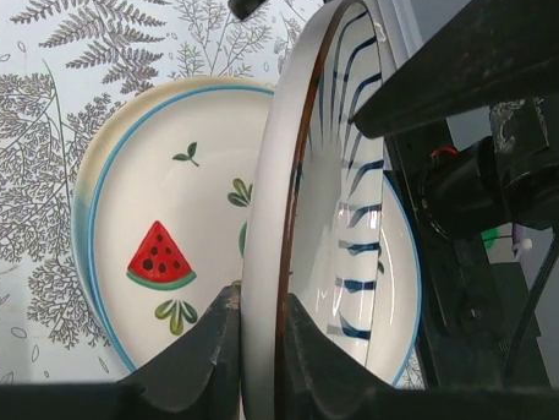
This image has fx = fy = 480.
The distance from the camera to the white watermelon-painted plate at pixel (159, 251) comes out to 26 cm.
The distance from the camera to pixel (458, 120) comes out to 45 cm.
The distance from the camera to pixel (389, 249) comes out to 31 cm.
The distance from the camera to pixel (157, 290) comes out to 26 cm.
The distance from the camera to pixel (18, 244) comes out to 23 cm.
